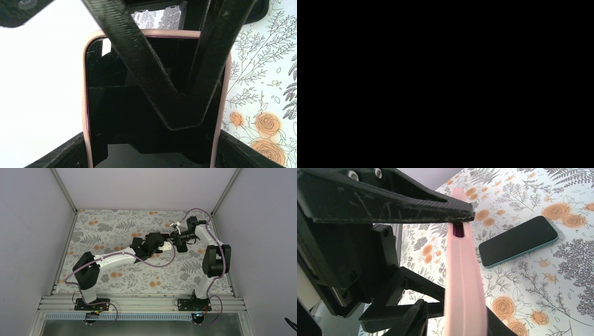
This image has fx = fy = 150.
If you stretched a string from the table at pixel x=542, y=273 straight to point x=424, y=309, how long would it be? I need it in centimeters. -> 24.4 centimeters
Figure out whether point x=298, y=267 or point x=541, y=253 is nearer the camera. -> Point x=298, y=267
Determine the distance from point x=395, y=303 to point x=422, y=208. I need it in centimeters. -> 10.3 centimeters
